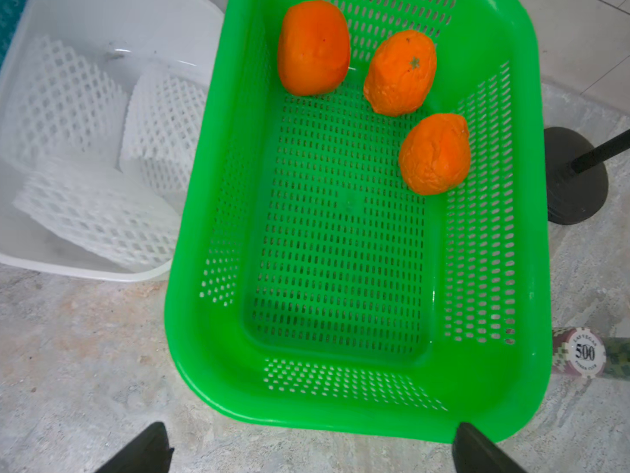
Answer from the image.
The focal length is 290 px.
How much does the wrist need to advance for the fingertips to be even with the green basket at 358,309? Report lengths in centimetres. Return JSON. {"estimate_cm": 18.1}
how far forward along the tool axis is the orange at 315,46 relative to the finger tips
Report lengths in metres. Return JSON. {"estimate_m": 0.260}
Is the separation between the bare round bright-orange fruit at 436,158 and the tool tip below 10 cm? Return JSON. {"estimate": false}
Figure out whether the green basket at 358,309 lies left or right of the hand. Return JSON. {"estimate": "right"}
